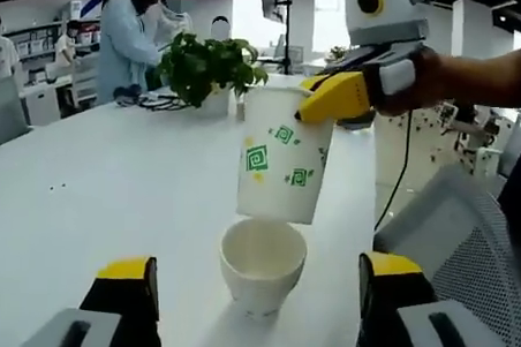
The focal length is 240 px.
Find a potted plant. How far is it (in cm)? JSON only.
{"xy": [199, 69], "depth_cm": 71.3}
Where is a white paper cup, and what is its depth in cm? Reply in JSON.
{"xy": [285, 150], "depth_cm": 15.0}
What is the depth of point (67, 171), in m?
0.47
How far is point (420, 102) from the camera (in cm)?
21.8
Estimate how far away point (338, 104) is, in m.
0.15
